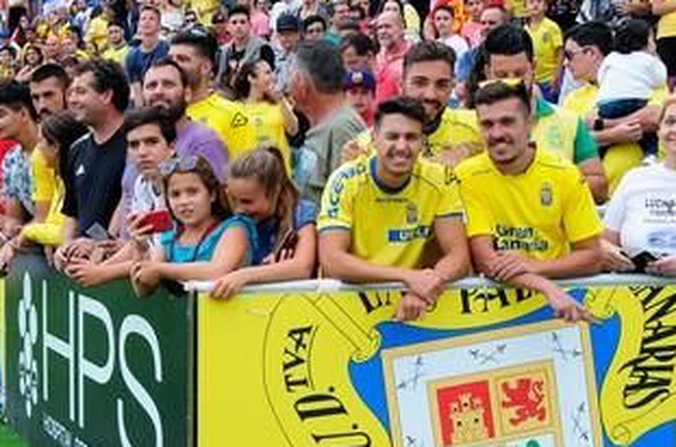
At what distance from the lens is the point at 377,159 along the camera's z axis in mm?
5247

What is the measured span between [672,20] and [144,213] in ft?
16.8

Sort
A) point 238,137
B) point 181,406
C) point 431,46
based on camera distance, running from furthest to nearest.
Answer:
point 238,137, point 431,46, point 181,406

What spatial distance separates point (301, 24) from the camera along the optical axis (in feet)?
39.0

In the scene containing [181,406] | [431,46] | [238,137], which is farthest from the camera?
[238,137]

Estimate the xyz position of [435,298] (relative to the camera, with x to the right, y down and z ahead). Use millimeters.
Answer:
(326, 251, 5104)

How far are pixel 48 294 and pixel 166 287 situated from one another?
73.9 inches

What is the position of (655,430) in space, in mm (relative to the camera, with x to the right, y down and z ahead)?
(1109, 726, 5403)

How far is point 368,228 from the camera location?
5281mm

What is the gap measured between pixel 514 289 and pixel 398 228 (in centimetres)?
45

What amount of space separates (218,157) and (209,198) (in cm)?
87

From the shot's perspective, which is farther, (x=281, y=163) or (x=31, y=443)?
(x=31, y=443)

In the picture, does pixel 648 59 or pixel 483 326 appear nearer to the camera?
pixel 483 326

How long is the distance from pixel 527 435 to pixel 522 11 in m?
8.02

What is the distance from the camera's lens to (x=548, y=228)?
17.8 ft

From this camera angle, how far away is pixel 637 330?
5369 mm

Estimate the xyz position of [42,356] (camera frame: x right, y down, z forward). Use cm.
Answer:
(-138, 63, 702)

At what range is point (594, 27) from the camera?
317 inches

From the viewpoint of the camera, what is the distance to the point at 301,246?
17.5ft

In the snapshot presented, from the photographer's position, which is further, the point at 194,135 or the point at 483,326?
the point at 194,135

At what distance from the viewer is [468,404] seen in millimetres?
5209

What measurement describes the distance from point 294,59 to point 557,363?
7.23 feet

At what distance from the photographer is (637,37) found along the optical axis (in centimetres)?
757
